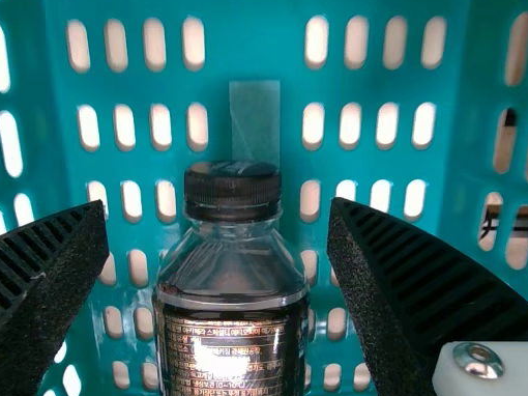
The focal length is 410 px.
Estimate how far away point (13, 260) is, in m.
0.097
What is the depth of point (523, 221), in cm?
16.9
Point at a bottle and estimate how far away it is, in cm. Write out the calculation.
Position in the image: (231, 372)
Opposite edges: (153, 314), (306, 314)
Apparent size = 306 - 153 = 153 px
True size ~ 6.2 cm
Distance = focal length * true size / apparent size = 410 * 6.2 / 153 = 16.6 cm
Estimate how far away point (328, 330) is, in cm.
23.4
